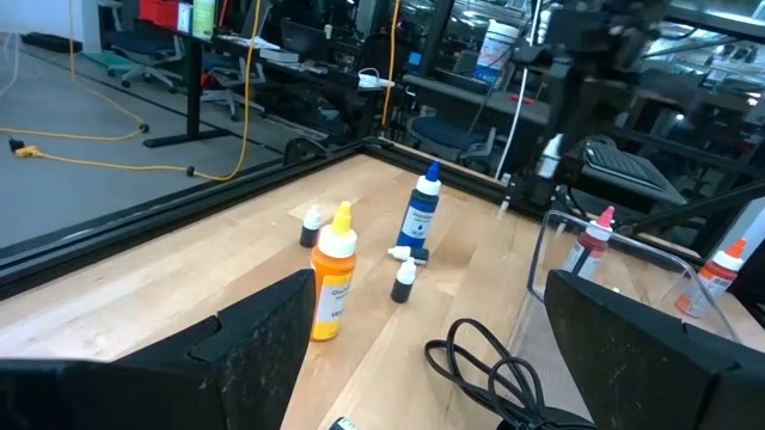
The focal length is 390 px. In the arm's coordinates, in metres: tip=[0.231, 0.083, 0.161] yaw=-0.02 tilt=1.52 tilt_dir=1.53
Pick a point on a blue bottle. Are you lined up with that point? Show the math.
Blue bottle: at (423, 201)
Going straight down, the gripper lands: below the picture
Gap right in the picture: about 0.057 m
Gap up in the picture: about 0.329 m
Picture right, in the arm's axes = (cos(yaw), sin(yaw)) = (cos(-0.02), sin(-0.02)) = (1.000, -0.020)
Picture up, in the arm's axes = (-sin(yaw), cos(yaw)) = (0.020, 1.000)
Move = gap right * picture right + gap up * picture up = 0.057 * (1.000, -0.020) + 0.329 * (0.020, 1.000) = (0.064, 0.328) m
Goal = tip + move = (0.231, 0.083) + (0.064, 0.328) = (0.295, 0.411) m
Length of the move = sqrt(0.064^2 + 0.328^2) = 0.334 m
Lined up (within 0.02 m)? 0.334 >= 0.02, so no
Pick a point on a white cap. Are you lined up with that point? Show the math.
White cap: at (408, 270)
Going straight down, the gripper lands: below the picture
Gap right in the picture: about 0.051 m
Gap up in the picture: about 0.252 m
Picture right, in the arm's axes = (cos(yaw), sin(yaw)) = (cos(-0.02), sin(-0.02)) = (1.000, -0.020)
Picture up, in the arm's axes = (-sin(yaw), cos(yaw)) = (0.020, 1.000)
Move = gap right * picture right + gap up * picture up = 0.051 * (1.000, -0.020) + 0.252 * (0.020, 1.000) = (0.056, 0.251) m
Goal = tip + move = (0.231, 0.083) + (0.056, 0.251) = (0.287, 0.334) m
Length of the move = sqrt(0.056^2 + 0.251^2) = 0.257 m
Lined up (within 0.02 m)? 0.257 >= 0.02, so no
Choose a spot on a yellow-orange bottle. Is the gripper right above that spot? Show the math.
Yellow-orange bottle: at (332, 255)
Going straight down, the gripper lands: below the picture
Gap right in the picture: about -0.027 m
Gap up in the picture: about 0.164 m
Picture right, in the arm's axes = (cos(yaw), sin(yaw)) = (cos(-0.02), sin(-0.02)) = (1.000, -0.020)
Picture up, in the arm's axes = (-sin(yaw), cos(yaw)) = (0.020, 1.000)
Move = gap right * picture right + gap up * picture up = -0.027 * (1.000, -0.020) + 0.164 * (0.020, 1.000) = (-0.024, 0.165) m
Goal = tip + move = (0.231, 0.083) + (-0.024, 0.165) = (0.207, 0.248) m
Length of the move = sqrt((-0.024)^2 + 0.165^2) = 0.167 m
Lined up (within 0.02 m)? 0.167 >= 0.02, so no
